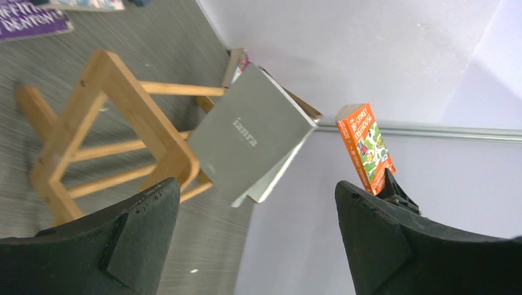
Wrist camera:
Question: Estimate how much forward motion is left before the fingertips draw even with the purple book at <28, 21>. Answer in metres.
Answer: 0.20 metres

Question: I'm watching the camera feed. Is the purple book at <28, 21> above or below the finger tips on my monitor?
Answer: above

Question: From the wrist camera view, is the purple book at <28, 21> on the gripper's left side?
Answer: yes

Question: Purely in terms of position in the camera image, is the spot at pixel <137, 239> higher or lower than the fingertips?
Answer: lower

